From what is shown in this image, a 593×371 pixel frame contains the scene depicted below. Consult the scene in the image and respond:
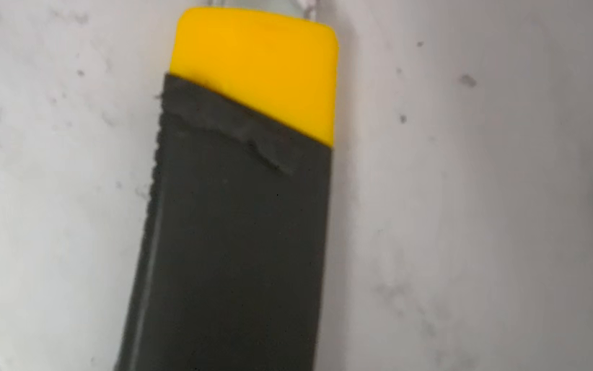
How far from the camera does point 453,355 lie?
10.6cm

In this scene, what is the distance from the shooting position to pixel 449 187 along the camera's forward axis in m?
0.103

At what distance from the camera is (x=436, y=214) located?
0.103 meters

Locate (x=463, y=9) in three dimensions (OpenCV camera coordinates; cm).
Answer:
(3.0, -3.1, 10.1)

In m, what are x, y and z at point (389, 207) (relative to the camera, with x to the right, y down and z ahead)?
(0.017, 0.004, 0.100)

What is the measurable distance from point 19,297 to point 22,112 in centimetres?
3.3

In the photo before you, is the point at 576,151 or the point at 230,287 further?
the point at 576,151

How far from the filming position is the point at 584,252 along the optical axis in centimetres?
11.1

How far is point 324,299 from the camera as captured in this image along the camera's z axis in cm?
9.9

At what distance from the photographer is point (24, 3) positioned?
3.19 inches

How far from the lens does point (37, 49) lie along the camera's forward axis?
82 millimetres

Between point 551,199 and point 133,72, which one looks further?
point 551,199

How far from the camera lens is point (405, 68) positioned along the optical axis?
99 mm

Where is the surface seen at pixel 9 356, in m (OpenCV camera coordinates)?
(-0.056, 0.031, 0.085)

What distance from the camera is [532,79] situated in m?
0.105

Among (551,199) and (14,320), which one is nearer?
(14,320)

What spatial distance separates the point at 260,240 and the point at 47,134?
0.143ft

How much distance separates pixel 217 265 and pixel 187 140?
0.021m

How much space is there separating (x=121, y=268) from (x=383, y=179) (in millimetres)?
53

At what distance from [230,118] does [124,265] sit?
0.034m

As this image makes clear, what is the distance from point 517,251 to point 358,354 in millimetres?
37
